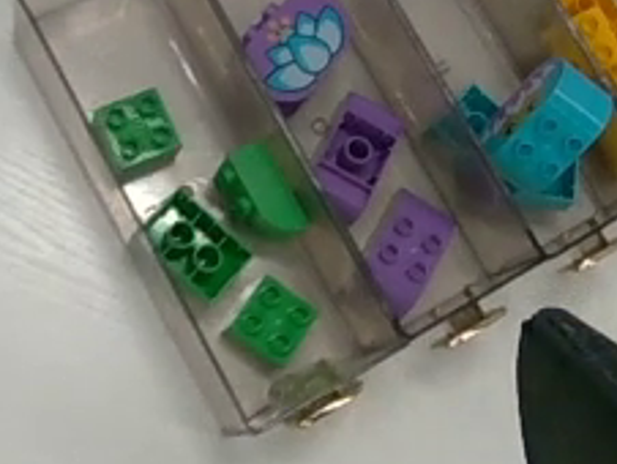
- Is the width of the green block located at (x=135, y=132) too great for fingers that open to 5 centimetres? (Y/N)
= N
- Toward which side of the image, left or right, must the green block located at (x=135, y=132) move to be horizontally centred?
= right
